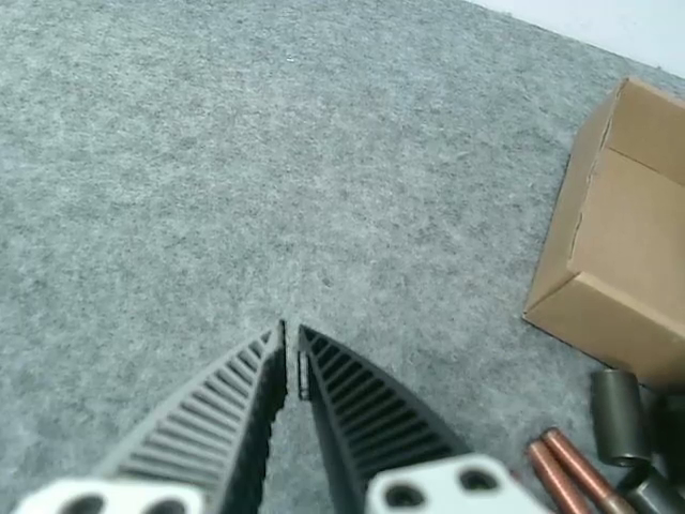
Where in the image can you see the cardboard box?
[626,258]

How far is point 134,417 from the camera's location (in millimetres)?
207

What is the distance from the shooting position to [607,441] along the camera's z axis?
0.717 feet

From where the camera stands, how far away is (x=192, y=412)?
0.097m

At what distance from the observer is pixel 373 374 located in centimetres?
11.1

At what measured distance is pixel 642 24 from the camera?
40.5cm

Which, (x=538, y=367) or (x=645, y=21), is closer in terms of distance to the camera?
(x=538, y=367)

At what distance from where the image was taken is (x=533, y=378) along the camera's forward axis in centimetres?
25.1

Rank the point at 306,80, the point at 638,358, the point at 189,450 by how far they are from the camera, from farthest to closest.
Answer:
the point at 306,80 > the point at 638,358 > the point at 189,450

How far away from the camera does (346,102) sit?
0.317 m

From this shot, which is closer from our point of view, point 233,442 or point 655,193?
point 233,442

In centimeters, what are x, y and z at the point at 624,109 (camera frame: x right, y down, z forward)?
(18.8, -9.5, 31.5)

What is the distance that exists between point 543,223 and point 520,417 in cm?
12.0

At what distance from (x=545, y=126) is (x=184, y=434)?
1.092 feet

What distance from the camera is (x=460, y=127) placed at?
326mm

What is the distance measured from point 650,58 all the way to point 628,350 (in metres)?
0.322

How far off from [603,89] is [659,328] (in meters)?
0.241

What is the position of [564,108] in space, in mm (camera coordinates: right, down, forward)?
(169, -108, 357)
